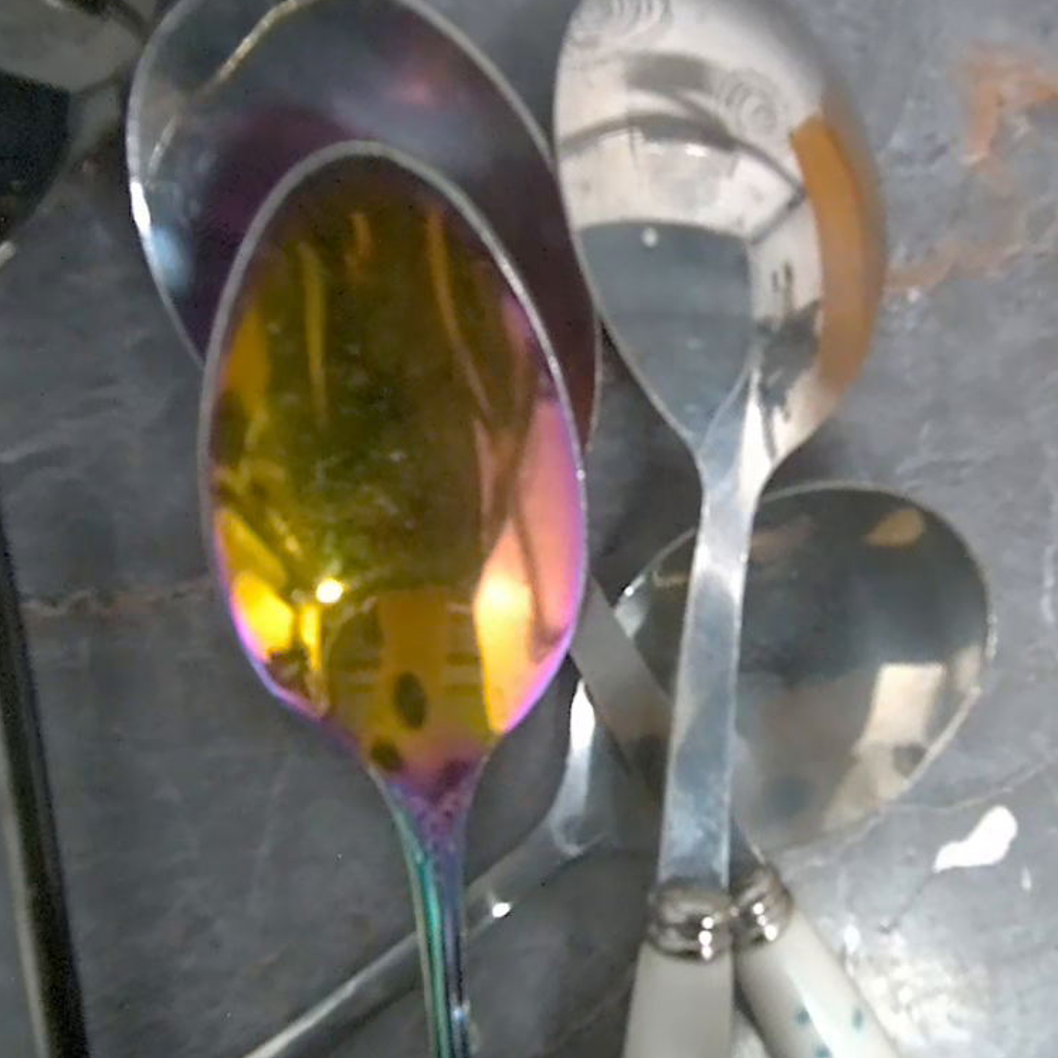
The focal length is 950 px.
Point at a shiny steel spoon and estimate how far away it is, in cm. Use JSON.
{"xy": [390, 417], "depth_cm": 8.1}
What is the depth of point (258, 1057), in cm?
9.8
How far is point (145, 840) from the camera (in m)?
0.095
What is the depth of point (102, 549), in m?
0.092
